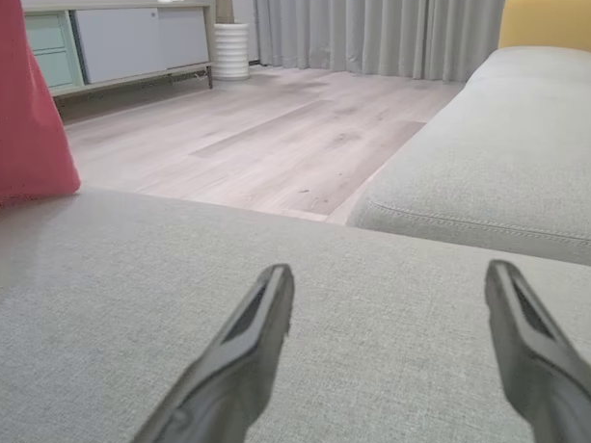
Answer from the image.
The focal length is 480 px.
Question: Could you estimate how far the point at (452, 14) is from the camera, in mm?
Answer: 3376 mm

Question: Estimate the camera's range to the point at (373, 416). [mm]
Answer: 223 mm

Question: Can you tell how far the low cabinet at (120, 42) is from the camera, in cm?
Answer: 251.8 cm

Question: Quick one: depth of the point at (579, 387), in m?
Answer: 0.066 m

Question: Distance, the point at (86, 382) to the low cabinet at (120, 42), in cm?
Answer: 255.2 cm

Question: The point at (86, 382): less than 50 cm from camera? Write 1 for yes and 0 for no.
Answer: 1

